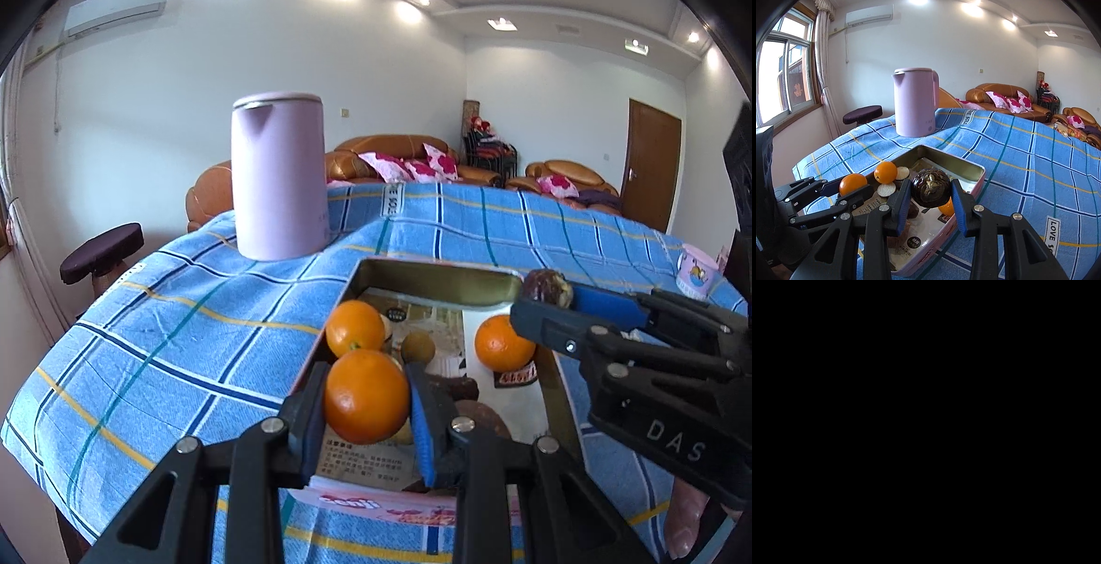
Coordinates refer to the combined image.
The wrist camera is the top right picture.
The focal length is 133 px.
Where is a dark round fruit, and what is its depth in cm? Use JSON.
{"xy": [931, 187], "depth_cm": 10.3}
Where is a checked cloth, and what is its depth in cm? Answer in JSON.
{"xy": [1026, 163], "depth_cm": 25.8}
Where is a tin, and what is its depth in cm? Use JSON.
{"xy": [972, 167], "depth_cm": 21.6}
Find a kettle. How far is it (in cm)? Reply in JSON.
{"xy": [916, 103], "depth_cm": 36.5}
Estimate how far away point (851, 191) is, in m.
0.13
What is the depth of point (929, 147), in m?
0.27
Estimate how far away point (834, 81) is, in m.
1.55
